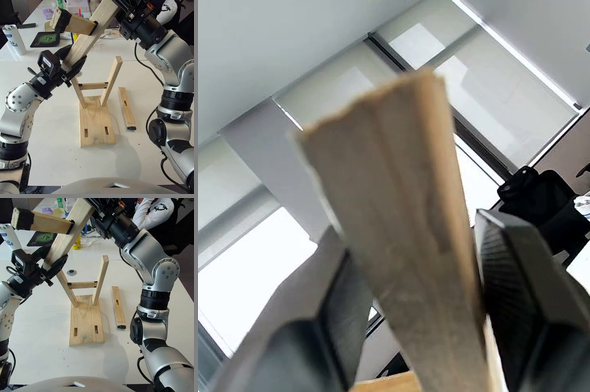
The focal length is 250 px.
How far off is the spot at pixel <355, 356> from whoever took this picture? Answer in a sentence. -> Along the camera's viewing axis, the spot at pixel <355, 356> is 7.0 cm out.
I want to know how far the spot at pixel <446, 149> is from the camera. Answer in a sentence. -> The spot at pixel <446, 149> appears at a camera distance of 6.0 cm.
Please compute the straight-line distance between the spot at pixel <418, 266> and the leg near <403, 221>. Answer in a sentence. -> The real-world distance between the spot at pixel <418, 266> and the leg near <403, 221> is approximately 1.3 cm.
Can you estimate how far the spot at pixel <363, 219> is from the spot at pixel <446, 149>? Answer in a sentence. -> Taking depth into account, the spot at pixel <446, 149> and the spot at pixel <363, 219> are 2.7 cm apart.
Can you estimate how far the spot at pixel <396, 332> is from the spot at pixel <380, 219>? Answer in a sentence. -> The actual distance between the spot at pixel <380, 219> and the spot at pixel <396, 332> is close to 3.7 cm.
What's the length of the vector from the spot at pixel <364, 337> to the spot at pixel <355, 356>? Answer in a sentence. -> The vector from the spot at pixel <364, 337> to the spot at pixel <355, 356> has a length of 0.6 cm.
